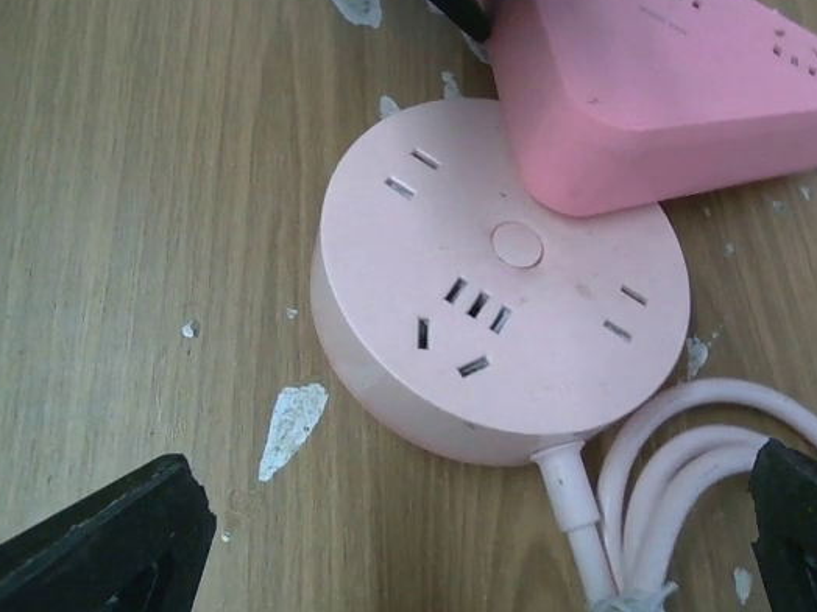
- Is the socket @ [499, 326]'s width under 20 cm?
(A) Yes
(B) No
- A
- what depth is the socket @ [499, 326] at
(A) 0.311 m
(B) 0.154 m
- B
